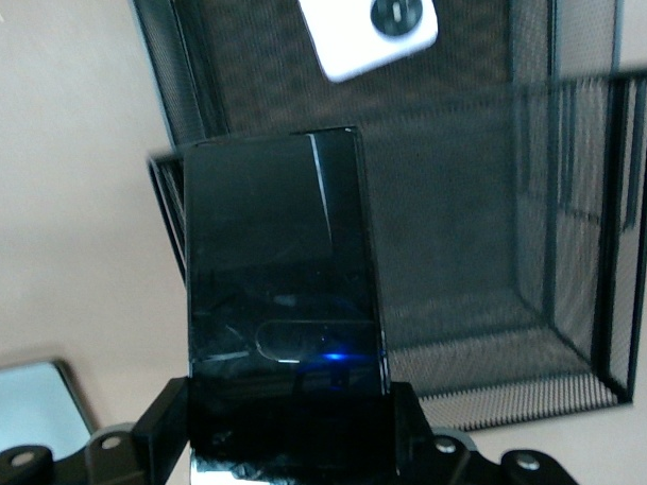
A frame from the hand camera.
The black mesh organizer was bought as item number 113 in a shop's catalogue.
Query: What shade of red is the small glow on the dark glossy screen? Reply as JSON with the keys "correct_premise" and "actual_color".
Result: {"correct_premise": false, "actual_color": "blue"}
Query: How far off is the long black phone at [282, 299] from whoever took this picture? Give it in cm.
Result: 15.5cm
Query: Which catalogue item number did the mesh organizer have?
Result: Number 113
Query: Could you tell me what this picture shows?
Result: A gripper's dark jaws reach toward a glossy black phone-like slab in front of a black mesh organizer, with a white device above and a pale blue one at the lower left.
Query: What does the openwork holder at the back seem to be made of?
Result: Metal wire mesh
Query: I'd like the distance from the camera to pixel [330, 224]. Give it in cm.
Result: 15.8cm
